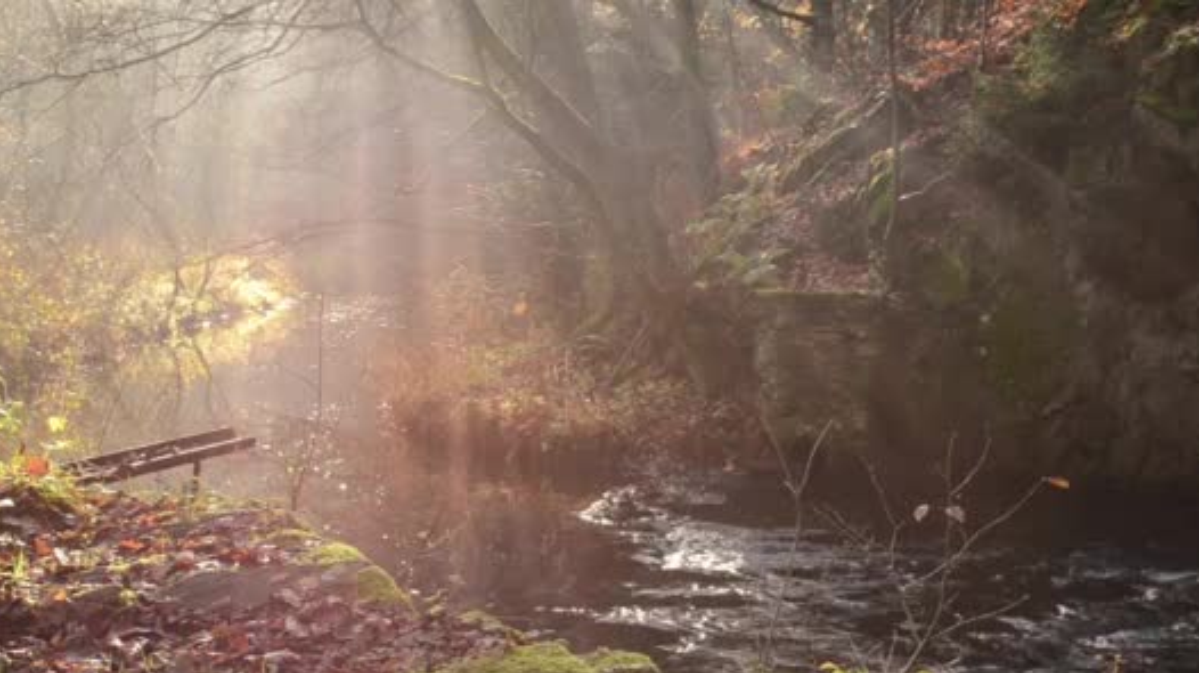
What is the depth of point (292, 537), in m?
6.12
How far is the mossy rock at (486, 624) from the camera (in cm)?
565.8
